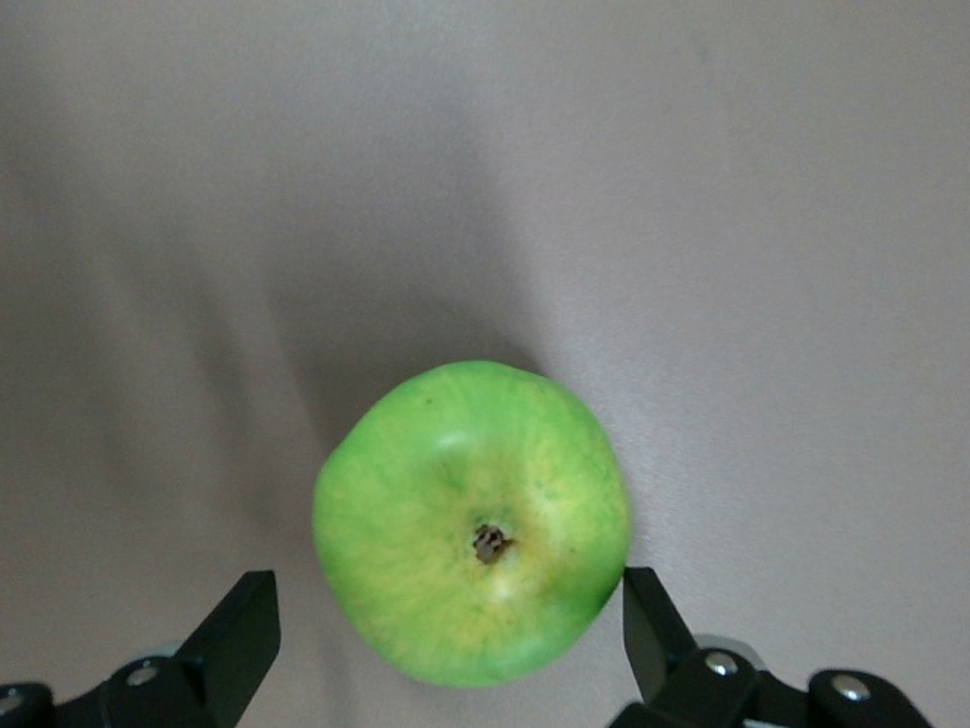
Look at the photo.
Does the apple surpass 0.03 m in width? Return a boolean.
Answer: true
